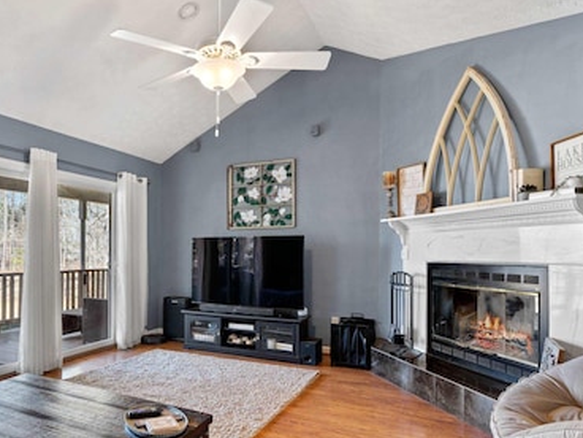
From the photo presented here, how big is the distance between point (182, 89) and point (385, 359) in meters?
3.38

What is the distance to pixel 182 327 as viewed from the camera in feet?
17.3

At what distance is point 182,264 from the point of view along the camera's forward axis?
18.4 feet

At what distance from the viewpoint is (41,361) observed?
11.8ft

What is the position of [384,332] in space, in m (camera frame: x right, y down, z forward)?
(0.92, 1.19, 4.67)

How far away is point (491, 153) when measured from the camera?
3.65 metres

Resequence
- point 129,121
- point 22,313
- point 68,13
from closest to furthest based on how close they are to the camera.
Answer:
point 68,13, point 22,313, point 129,121

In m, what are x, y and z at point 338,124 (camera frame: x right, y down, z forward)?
(0.48, -1.06, 5.05)

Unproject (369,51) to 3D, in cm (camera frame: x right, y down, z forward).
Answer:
(76, -172, 469)

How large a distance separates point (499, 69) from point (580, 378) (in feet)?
7.57

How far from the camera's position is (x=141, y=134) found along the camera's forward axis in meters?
4.81

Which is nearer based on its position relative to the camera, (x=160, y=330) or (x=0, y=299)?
(x=0, y=299)

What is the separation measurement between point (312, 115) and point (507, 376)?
322 cm

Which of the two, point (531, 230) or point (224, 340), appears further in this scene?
point (224, 340)

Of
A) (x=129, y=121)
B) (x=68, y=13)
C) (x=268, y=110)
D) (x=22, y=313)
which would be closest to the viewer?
(x=68, y=13)

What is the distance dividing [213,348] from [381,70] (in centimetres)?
355

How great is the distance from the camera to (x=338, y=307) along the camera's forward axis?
491 centimetres

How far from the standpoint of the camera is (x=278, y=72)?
5199 mm

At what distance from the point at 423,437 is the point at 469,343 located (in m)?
1.14

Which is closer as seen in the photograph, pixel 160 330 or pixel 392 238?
pixel 392 238

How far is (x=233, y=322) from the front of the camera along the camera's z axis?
15.8 feet

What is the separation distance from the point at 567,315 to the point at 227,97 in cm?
380

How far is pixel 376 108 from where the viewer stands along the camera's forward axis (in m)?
4.90
